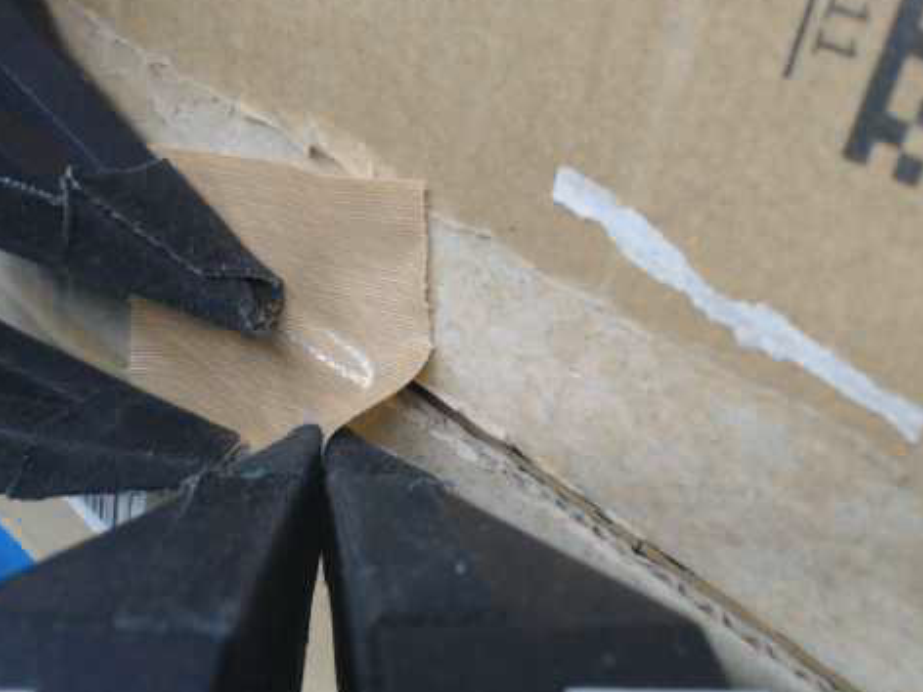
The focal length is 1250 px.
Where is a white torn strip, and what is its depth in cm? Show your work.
Position in the image: (726, 309)
Edges: (554, 184), (919, 437)
Size in the image = sqrt((919 - 554)**2 + (437 - 184)**2) = 444 px
True size ~ 4.2 cm
Distance = focal length * true size / size in the image = 1250 * 4.2 / 444 = 11.8 cm
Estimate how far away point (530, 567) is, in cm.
8.9
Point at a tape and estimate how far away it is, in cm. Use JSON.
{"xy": [313, 290], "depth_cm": 15.7}
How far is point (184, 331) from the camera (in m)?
0.17
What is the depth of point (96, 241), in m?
0.15
